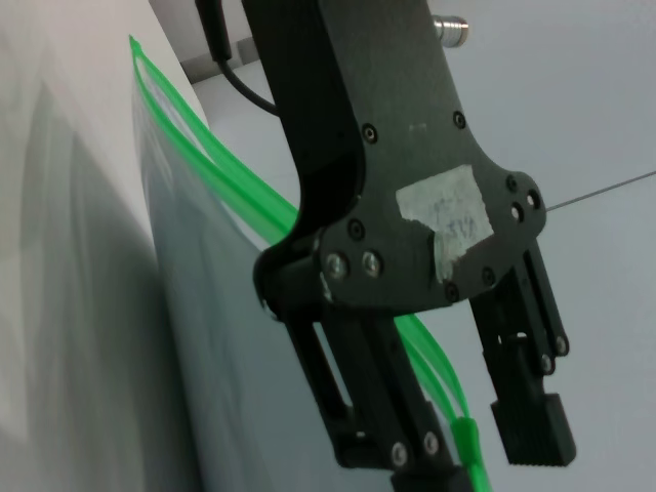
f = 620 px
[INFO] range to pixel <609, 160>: 556 millimeters
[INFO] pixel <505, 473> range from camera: 447 millimeters
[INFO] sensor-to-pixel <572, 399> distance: 460 millimeters
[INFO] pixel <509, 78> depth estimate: 635 millimeters
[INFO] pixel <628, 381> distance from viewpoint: 456 millimeters
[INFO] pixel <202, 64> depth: 771 millimeters
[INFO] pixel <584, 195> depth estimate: 545 millimeters
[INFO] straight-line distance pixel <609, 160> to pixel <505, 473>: 289 millimeters
